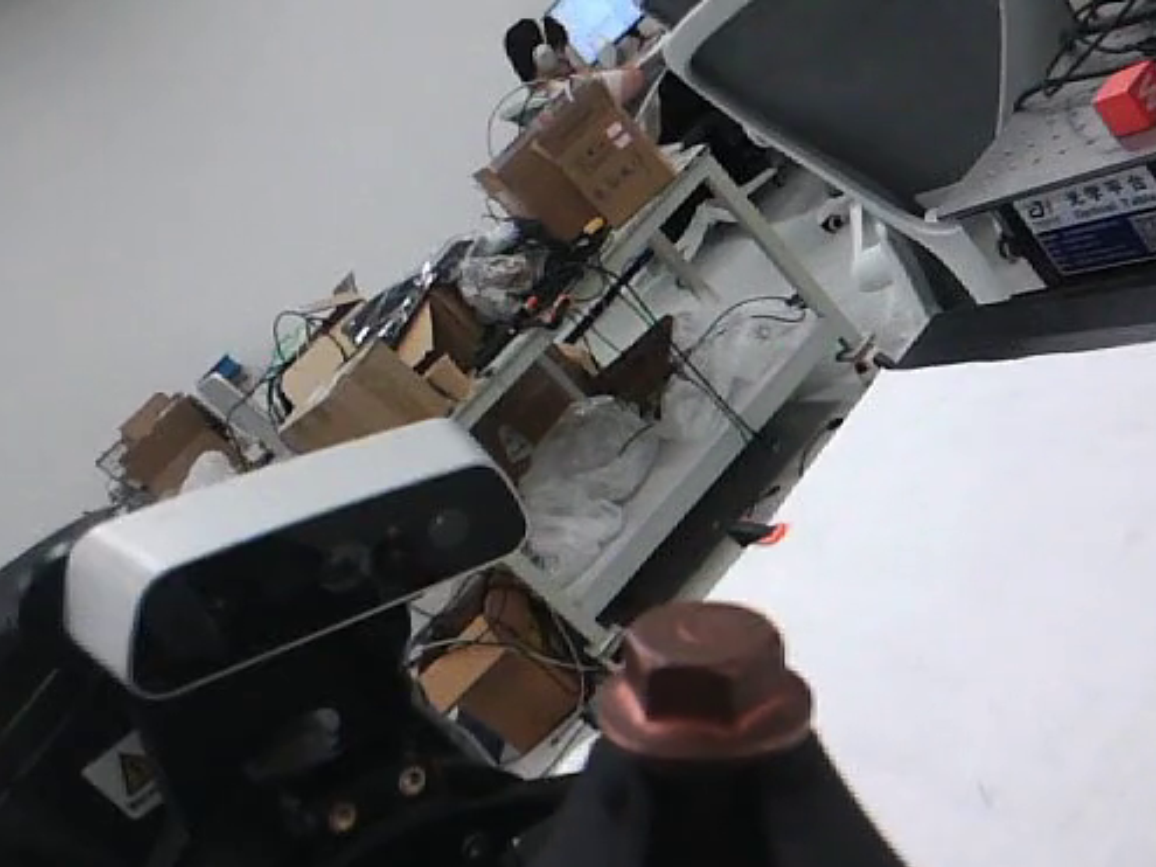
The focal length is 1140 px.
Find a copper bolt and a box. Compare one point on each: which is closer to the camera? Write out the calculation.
Copper bolt: pixel (704, 688), depth: about 10.0 cm
Box: pixel (585, 164), depth: about 212.3 cm
Comparison: 10.0 < 212.3
Closer: copper bolt
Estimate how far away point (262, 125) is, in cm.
330.9
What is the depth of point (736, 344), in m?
2.728
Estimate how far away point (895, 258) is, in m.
1.526
